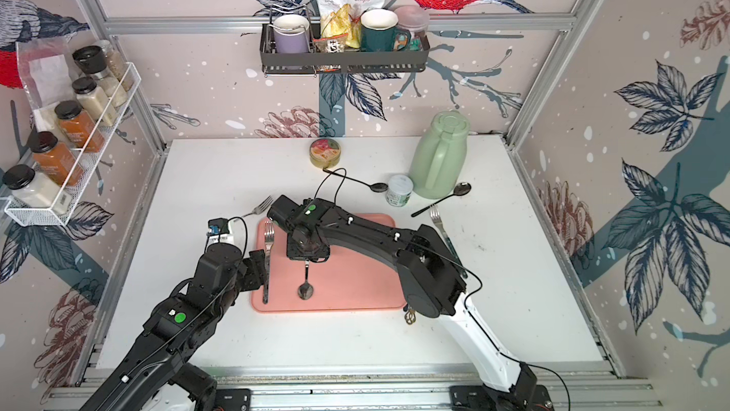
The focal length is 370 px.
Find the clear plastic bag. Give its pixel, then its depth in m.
(48, 86), 0.720 m
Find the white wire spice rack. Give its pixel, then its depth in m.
(46, 200), 0.634 m
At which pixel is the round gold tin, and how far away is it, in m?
(324, 154), 1.158 m
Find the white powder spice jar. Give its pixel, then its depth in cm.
(30, 189), 61.2 cm
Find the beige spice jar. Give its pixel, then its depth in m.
(93, 101), 0.774 m
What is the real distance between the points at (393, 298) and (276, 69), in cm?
62.0
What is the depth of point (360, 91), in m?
1.175
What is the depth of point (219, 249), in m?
0.602
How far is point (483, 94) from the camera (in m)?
1.193
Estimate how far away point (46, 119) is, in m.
0.699
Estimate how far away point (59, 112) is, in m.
0.709
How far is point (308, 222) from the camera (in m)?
0.706
